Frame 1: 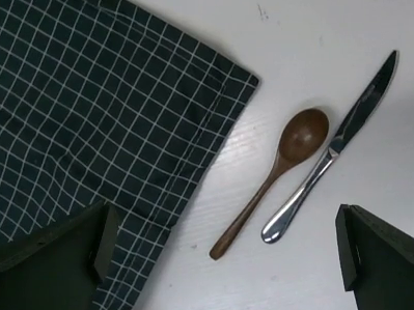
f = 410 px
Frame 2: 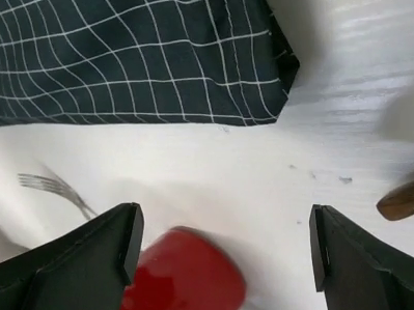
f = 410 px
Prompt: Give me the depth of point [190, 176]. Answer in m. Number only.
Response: 0.25

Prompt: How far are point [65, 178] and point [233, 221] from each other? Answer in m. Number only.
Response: 0.20

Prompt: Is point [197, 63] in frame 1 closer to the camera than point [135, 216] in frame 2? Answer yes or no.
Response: no

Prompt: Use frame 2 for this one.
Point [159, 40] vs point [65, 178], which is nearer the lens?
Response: point [159, 40]

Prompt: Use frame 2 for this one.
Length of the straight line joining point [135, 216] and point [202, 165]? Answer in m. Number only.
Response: 0.09

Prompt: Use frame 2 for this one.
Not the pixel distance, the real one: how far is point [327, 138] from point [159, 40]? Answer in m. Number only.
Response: 0.08

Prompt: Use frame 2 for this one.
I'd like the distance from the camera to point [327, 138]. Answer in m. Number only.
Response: 0.17

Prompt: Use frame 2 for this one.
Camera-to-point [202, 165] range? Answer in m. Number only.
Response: 0.24

